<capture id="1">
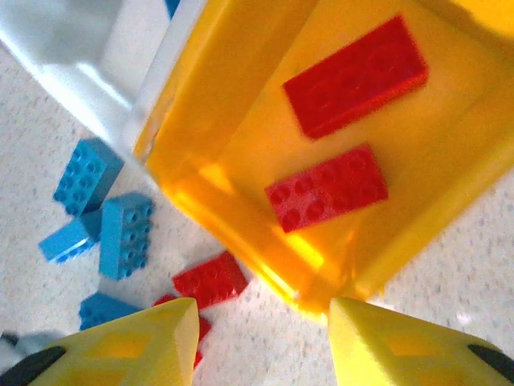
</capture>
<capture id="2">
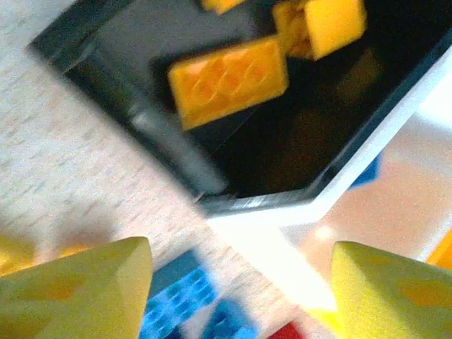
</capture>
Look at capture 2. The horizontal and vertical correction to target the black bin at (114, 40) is 64 millimetres to the left and 41 millimetres up.
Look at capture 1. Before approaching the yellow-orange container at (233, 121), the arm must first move 17 millimetres to the left and 28 millimetres up.
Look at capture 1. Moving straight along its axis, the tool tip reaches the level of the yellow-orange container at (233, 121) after 127 millimetres.
